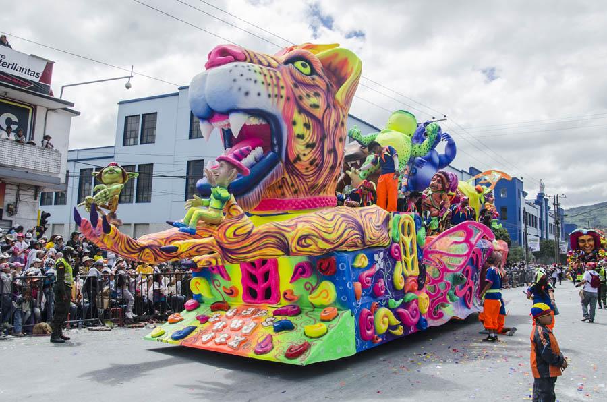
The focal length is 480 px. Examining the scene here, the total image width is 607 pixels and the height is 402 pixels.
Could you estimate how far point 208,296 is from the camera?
258 inches

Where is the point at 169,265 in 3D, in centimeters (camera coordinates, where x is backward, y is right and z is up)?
(-1283, -356, -171)

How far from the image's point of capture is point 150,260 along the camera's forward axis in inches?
187

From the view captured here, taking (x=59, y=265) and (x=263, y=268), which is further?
(x=59, y=265)

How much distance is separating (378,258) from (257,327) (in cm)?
174

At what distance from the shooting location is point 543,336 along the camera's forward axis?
3.93m

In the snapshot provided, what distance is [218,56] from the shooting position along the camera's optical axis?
17.3 ft

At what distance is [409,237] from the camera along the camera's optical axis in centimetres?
686

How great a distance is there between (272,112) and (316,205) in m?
1.32

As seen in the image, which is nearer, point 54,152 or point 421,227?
point 421,227

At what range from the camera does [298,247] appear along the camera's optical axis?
16.1 feet

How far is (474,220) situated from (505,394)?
197 inches

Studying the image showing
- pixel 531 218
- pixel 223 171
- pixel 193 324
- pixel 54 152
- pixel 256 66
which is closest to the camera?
pixel 223 171

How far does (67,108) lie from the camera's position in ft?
55.1

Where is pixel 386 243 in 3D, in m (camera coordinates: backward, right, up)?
(-6.19, 1.07, -0.55)

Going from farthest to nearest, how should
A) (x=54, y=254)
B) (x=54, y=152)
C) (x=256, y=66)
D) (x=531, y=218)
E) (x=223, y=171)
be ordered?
(x=531, y=218)
(x=54, y=152)
(x=54, y=254)
(x=256, y=66)
(x=223, y=171)

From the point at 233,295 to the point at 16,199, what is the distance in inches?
474

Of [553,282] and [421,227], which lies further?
[553,282]

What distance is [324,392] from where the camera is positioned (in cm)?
464

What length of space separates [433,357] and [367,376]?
1.38m

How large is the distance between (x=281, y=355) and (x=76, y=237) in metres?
9.19

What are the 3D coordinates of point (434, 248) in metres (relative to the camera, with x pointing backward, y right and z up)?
(-7.53, 2.05, -0.74)

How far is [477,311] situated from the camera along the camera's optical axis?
8828 mm
